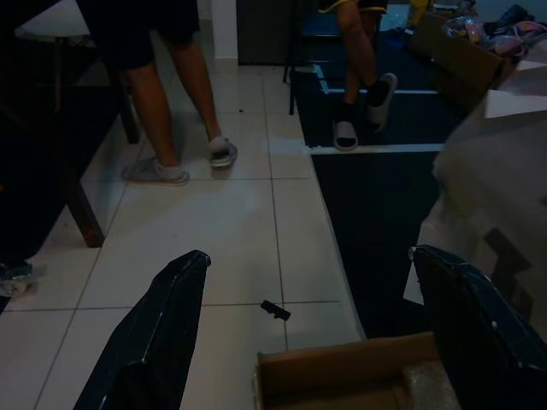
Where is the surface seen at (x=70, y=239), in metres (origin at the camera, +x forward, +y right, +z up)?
(1.038, -0.620, -0.098)

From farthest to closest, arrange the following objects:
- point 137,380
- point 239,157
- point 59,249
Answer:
point 239,157
point 59,249
point 137,380

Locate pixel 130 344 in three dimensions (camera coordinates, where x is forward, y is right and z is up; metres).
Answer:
(0.070, -0.030, -0.028)

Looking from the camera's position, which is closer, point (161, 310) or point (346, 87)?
point (161, 310)

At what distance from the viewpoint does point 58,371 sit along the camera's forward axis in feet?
2.56

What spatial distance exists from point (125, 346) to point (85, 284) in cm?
100.8

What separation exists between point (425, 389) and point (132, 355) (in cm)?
77.8

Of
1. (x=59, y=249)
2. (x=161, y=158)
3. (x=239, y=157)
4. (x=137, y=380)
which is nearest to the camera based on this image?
(x=137, y=380)

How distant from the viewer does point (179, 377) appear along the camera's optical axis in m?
0.08

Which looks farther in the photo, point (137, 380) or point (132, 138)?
point (132, 138)

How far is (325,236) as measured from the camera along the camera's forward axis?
1.09 metres

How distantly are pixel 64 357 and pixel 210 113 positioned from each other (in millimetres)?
833

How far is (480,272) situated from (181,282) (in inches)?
2.91

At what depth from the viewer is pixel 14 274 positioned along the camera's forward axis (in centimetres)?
86.8

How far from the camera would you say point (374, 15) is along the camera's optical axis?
1.28m

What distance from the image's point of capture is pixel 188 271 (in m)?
0.09

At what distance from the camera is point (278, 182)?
126.5 cm

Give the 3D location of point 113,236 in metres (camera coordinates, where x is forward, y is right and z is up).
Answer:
(1.057, -0.499, -0.089)

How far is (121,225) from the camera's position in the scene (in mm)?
1090

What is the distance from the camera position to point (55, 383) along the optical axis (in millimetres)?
762

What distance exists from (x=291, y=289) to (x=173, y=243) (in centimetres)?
38.6

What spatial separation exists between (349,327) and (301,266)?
0.704 feet
